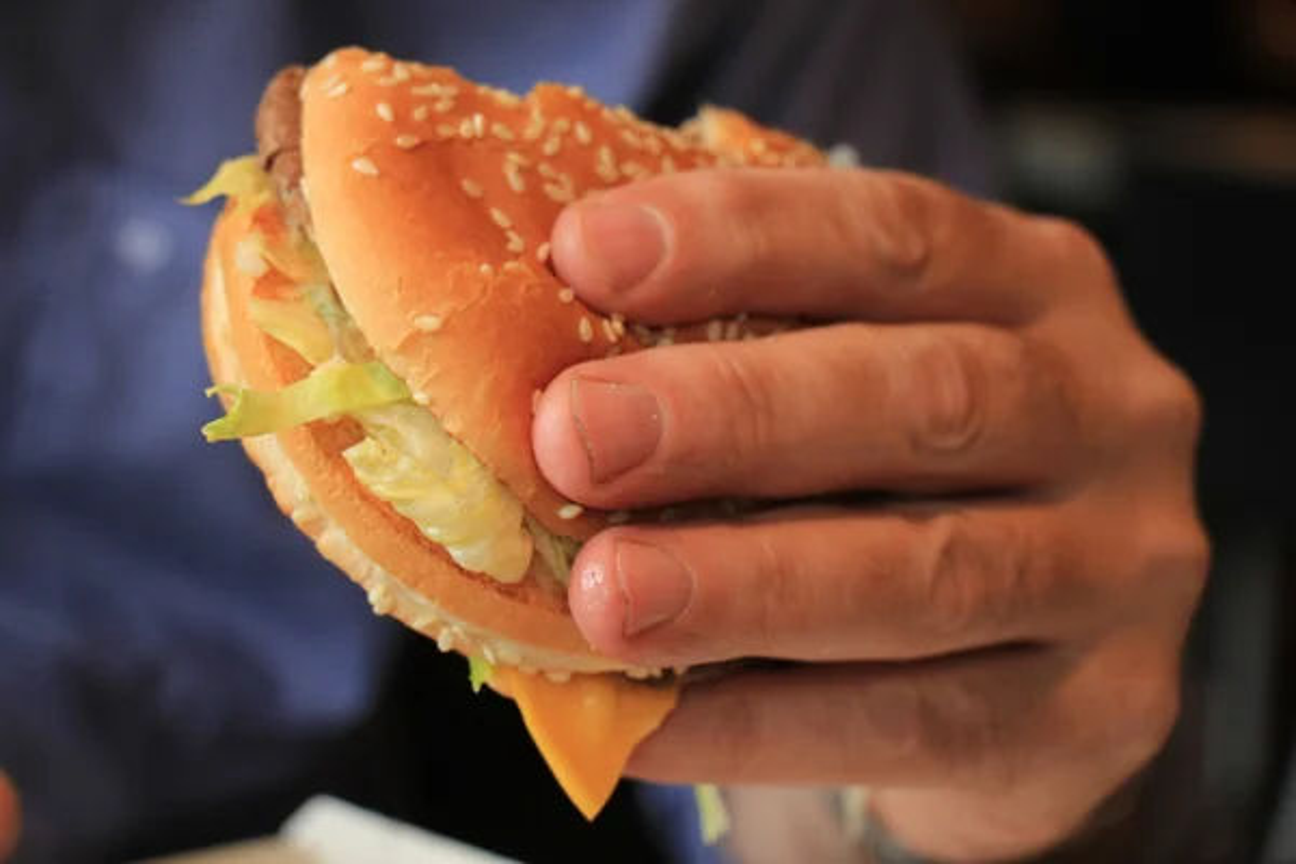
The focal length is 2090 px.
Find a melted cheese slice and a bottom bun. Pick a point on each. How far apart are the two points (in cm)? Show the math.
Melted cheese slice: at (586, 726), depth ~ 26.9 cm
Bottom bun: at (368, 519), depth ~ 25.7 cm
Gap in the image plane ~ 3.8 cm
Depth gap = 26.9 - 25.7 = 1.2 cm
Straight-line distance = sqrt(gap in the image plane**2 + depth gap**2) = sqrt(3.8**2 + 1.2**2) = 4.0 cm
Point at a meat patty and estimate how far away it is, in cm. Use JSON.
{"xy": [284, 143], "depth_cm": 26.9}
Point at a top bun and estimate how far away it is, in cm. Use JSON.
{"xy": [482, 236], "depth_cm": 26.0}
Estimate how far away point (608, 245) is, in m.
0.260
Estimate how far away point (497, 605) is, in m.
0.259
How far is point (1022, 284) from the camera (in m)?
0.303
